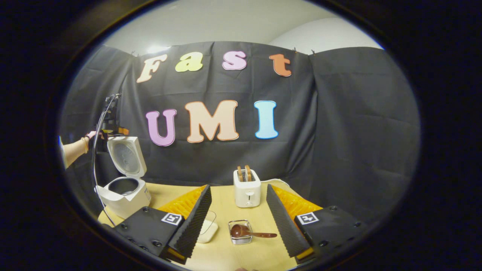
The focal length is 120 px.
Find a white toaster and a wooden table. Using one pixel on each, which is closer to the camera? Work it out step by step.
White toaster: at (247, 188), depth ≈ 49.9 cm
Wooden table: at (226, 203), depth ≈ 56.7 cm
Depths: 49.9 < 56.7
Answer: white toaster
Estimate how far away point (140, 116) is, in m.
0.674
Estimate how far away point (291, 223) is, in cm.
6.1
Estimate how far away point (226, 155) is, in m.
0.835
